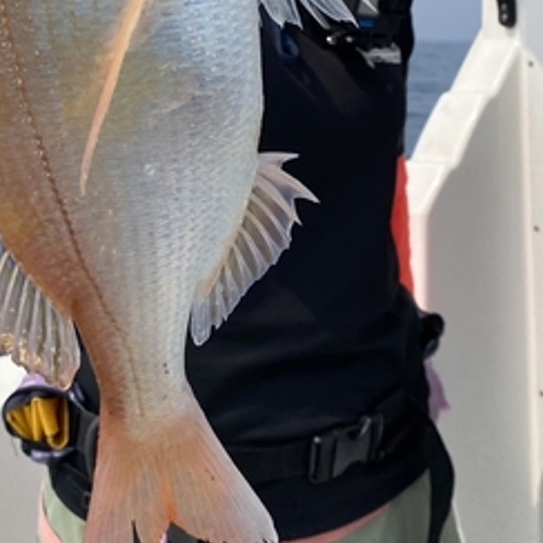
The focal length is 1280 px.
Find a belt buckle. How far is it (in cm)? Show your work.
Pixel: (343, 448)
Opposite edges: (310, 472), (383, 421)
Size in the image = √((383 − 310)² + (472 − 421)²) = 89 px
Real size ≈ 7.3 cm
Depth = focal length × real size ÷ size in the image = 1280 × 7.3 ÷ 89 = 105.0 cm
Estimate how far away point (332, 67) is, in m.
1.090
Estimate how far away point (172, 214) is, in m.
0.818
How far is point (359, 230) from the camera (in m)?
1.072
